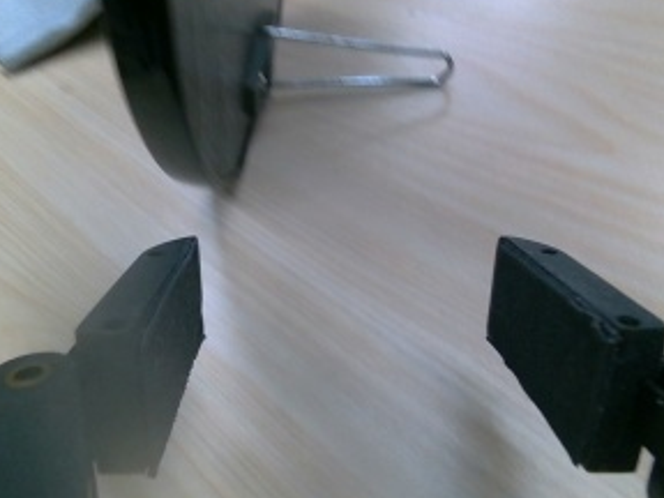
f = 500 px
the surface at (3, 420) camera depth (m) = 0.05
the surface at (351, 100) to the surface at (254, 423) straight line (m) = 0.13
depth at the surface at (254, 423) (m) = 0.12
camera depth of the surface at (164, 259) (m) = 0.09
